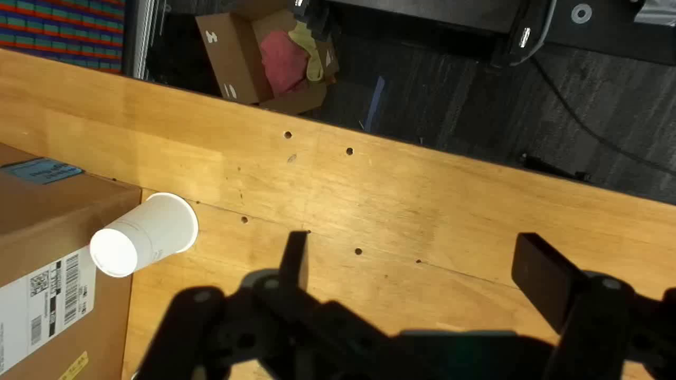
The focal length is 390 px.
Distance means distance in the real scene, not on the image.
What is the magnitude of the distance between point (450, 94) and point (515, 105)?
21.9cm

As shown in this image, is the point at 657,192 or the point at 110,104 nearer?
the point at 110,104

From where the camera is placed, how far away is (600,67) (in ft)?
4.108

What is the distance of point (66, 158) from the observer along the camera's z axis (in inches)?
22.15

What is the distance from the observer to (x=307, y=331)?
89 millimetres

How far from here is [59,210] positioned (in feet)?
1.435

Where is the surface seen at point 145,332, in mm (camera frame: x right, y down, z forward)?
(-304, 220, 608)

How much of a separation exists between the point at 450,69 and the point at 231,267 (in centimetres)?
108.3

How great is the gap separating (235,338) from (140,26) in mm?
1595

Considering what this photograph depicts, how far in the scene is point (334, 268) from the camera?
0.521 m

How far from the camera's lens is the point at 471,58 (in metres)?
1.311

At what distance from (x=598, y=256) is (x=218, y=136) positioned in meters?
0.492

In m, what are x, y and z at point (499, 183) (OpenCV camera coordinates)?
(0.190, -0.010, 0.460)

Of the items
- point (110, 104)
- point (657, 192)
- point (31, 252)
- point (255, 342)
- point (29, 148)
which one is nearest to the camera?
point (255, 342)

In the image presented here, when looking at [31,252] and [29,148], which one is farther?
[29,148]

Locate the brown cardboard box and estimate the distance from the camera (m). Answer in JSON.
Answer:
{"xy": [58, 232], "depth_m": 0.424}

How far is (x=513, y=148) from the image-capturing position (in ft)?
4.441

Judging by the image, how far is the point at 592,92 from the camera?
4.174 feet
